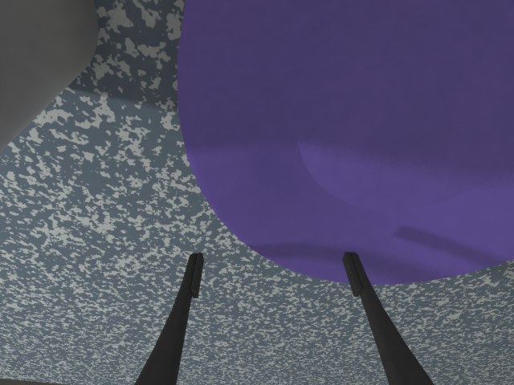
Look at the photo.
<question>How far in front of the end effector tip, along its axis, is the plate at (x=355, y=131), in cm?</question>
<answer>2.7 cm</answer>
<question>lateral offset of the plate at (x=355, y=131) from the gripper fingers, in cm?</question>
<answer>Right: 3.3 cm</answer>
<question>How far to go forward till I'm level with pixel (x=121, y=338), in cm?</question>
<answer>3.2 cm</answer>
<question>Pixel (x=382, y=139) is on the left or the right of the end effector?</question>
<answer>Right</answer>
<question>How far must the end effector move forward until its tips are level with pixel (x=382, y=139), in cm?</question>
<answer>2.6 cm</answer>
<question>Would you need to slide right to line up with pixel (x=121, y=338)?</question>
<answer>No</answer>
